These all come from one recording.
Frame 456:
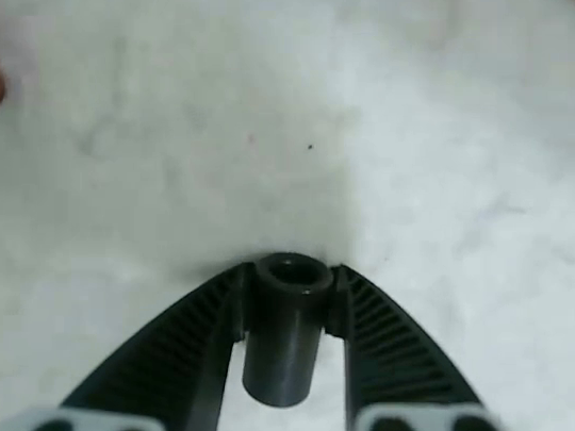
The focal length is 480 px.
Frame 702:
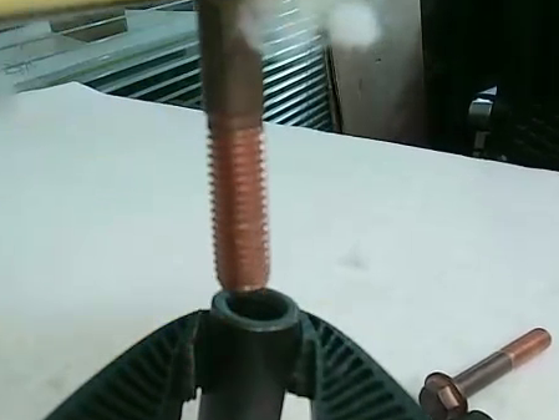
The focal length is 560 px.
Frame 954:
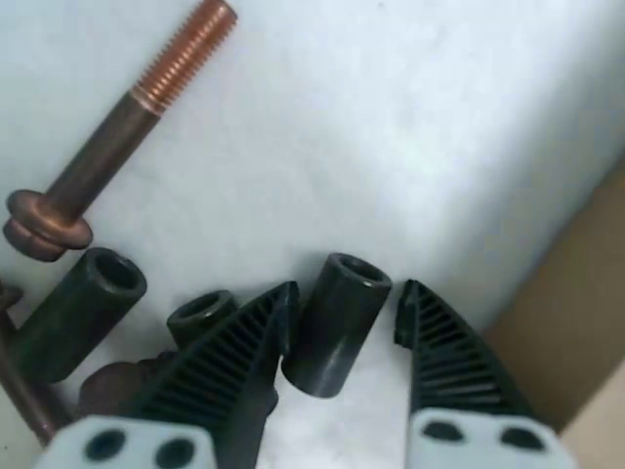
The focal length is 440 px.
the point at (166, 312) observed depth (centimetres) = 12.0
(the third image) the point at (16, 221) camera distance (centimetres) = 10.0
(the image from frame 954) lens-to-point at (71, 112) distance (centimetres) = 10.6
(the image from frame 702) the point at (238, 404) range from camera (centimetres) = 11.9
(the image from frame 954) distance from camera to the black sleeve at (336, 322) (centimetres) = 11.2
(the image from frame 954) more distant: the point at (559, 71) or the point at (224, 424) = point at (559, 71)
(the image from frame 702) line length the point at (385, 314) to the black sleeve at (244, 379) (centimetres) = 19.2
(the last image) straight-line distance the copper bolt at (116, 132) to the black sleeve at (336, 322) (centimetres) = 6.9
